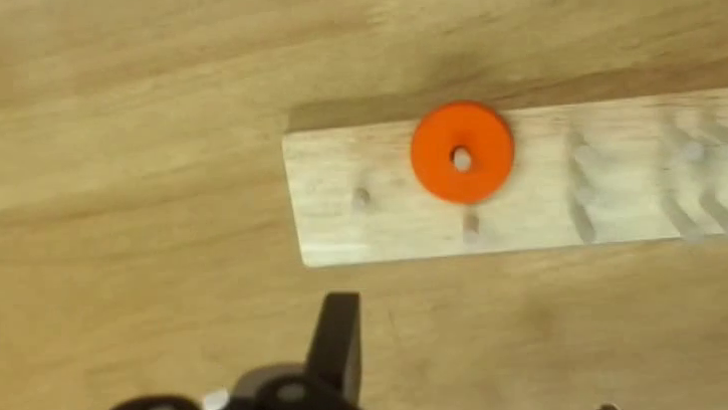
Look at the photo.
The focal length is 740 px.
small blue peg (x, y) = no small blue peg visible
wooden peg board in view = yes
orange disc in view = yes
measured depth of pixel (36, 35) = 0.30 m
depth at pixel (615, 243) = 0.28 m
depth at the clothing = not in this picture
